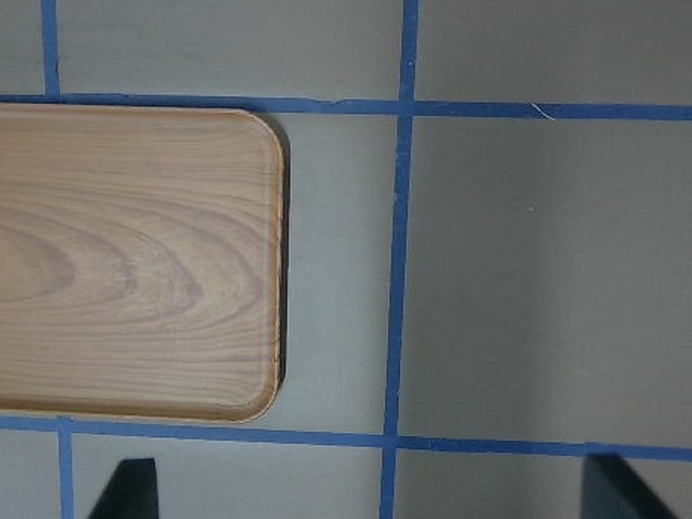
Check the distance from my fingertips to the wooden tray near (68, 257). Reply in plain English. Straight-line range from the fingertips to the wooden tray near (68, 257): 384 mm.
